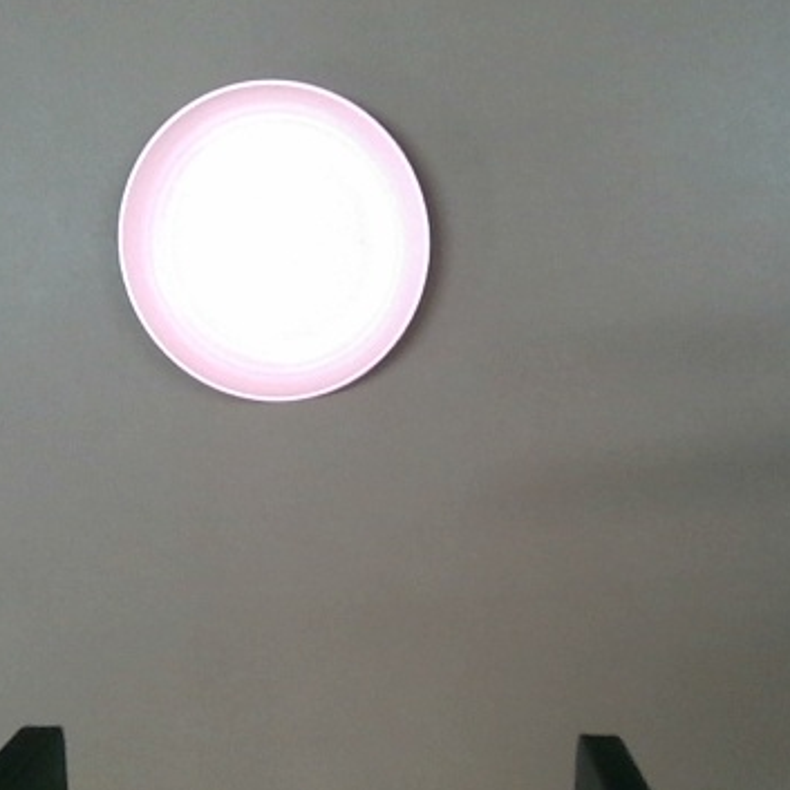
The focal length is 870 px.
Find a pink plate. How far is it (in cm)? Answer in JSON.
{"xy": [271, 240], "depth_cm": 56.2}
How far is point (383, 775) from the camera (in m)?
0.647
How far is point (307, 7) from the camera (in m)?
0.537
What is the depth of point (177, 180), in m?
0.555
